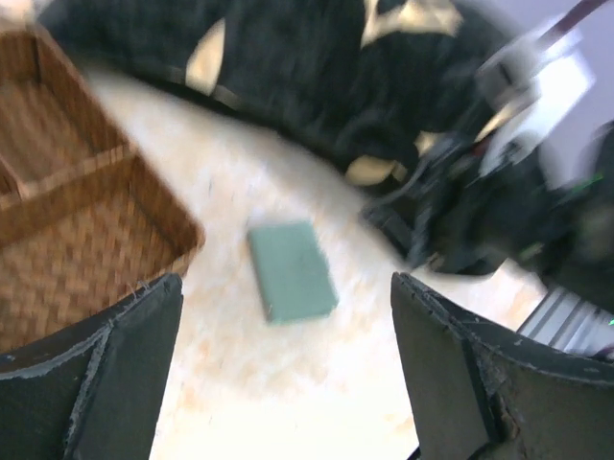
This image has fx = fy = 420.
Let me know the depth of the spot at (20, 177).
Answer: 0.369 metres
what depth is the spot at (302, 95) at
Answer: 0.434 metres
I'd like the distance from the camera to the spot at (226, 104).
Answer: 0.482 metres
Okay, how far behind the spot at (589, 373) does the spot at (507, 98) sit?
Answer: 0.191 metres
Is it the spot at (355, 149) or the spot at (502, 330) that's closer to the camera?
Answer: The spot at (502, 330)
